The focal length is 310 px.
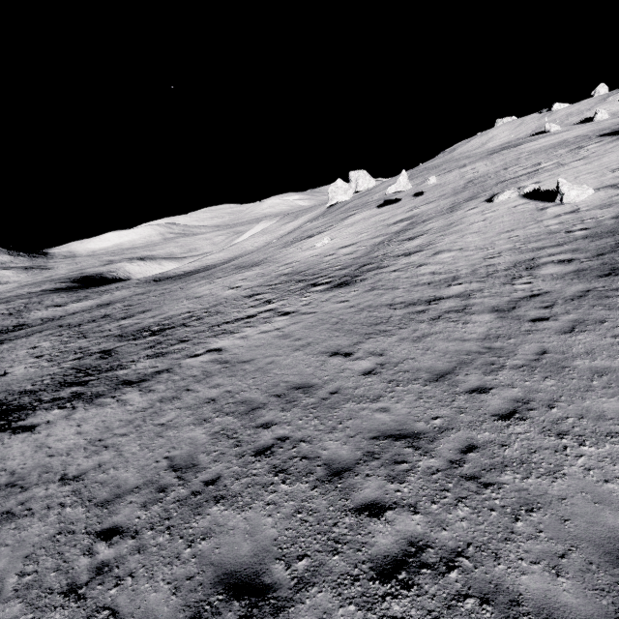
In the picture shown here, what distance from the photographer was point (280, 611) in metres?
4.57

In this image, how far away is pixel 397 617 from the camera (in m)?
4.13

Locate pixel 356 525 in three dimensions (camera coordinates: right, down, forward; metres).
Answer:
(0.83, 3.82, 5.47)

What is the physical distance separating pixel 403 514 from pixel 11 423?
17.6 metres

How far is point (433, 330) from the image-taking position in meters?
11.4

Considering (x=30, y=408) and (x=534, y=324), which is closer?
(x=534, y=324)

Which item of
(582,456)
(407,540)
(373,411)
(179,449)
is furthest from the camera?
(179,449)

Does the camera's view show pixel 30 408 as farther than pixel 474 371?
Yes

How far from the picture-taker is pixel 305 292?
21.4 metres

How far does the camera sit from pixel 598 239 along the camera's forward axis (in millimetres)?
13656

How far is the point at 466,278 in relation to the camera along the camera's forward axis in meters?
14.9

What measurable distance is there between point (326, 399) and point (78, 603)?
651 cm

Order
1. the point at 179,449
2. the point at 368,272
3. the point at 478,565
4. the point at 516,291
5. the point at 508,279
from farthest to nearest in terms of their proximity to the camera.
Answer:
the point at 368,272 > the point at 508,279 > the point at 516,291 > the point at 179,449 > the point at 478,565

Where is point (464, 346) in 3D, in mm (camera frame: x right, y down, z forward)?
(4933, 1183, 9836)

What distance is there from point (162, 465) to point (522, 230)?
67.4ft

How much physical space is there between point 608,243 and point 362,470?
1454 centimetres

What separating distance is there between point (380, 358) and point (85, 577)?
8.98 meters

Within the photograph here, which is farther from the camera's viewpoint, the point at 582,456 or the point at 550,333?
the point at 550,333

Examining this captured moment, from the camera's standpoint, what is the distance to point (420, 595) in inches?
169

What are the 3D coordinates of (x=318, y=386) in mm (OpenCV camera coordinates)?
(303, 2537, 10211)

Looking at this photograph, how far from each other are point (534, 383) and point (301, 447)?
586cm

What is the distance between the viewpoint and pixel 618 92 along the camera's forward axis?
7631cm

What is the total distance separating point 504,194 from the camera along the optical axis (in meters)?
23.3
